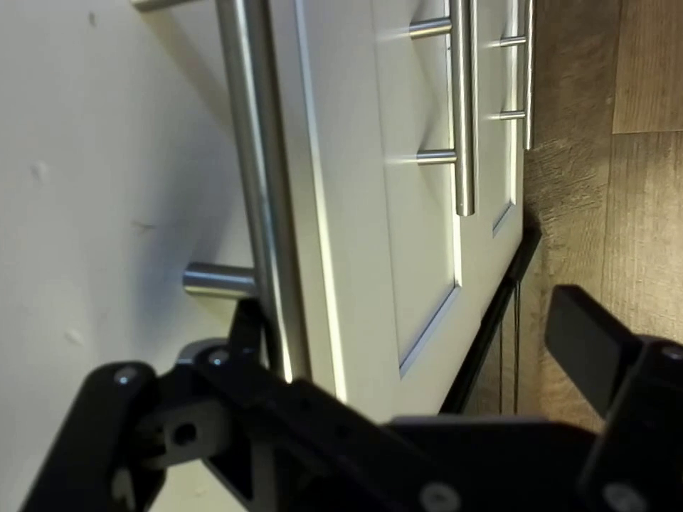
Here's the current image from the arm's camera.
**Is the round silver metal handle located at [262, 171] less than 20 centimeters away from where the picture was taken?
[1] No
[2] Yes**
2

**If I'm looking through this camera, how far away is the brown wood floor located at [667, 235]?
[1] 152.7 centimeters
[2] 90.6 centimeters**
2

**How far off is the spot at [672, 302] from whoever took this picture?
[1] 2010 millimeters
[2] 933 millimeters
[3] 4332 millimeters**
2

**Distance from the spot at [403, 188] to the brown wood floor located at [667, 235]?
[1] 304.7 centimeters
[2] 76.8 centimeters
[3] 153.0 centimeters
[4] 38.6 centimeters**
2

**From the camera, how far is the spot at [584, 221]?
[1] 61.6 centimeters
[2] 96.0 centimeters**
2

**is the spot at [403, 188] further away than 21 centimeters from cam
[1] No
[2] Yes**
2

